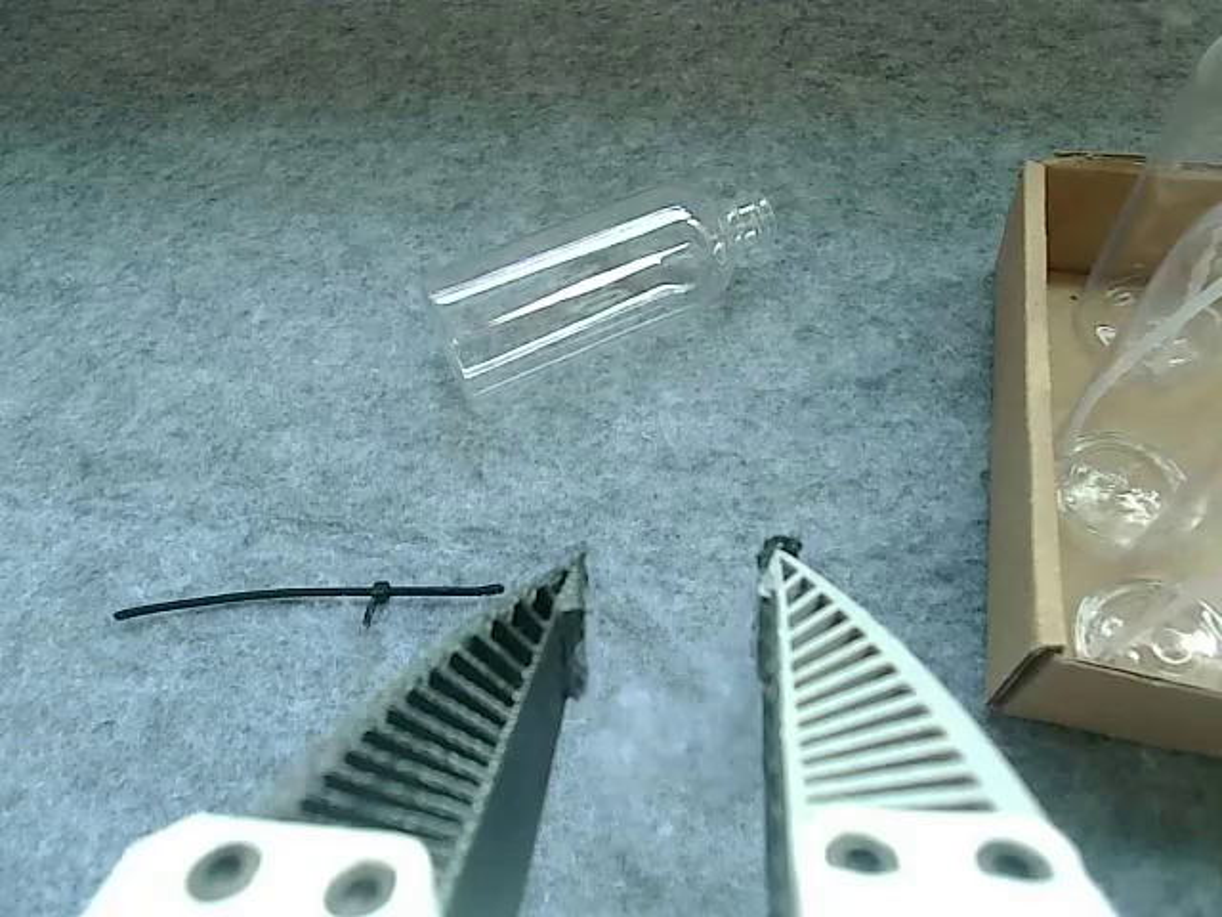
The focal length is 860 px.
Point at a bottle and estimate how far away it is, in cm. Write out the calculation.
Position in the image: (524, 306)
Opposite edges: (446, 338), (772, 212)
Span in pixels = sqrt((772 - 446)^2 + (338 - 212)^2) = 350 px
Physical span ≈ 12.1 cm
Distance from the camera = focal length * physical span / span in pixels = 860 * 12.1 / 350 = 29.7 cm
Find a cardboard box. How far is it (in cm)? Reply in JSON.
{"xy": [1072, 195], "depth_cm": 25.2}
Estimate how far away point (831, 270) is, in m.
0.285
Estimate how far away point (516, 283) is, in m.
0.296
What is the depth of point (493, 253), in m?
0.306
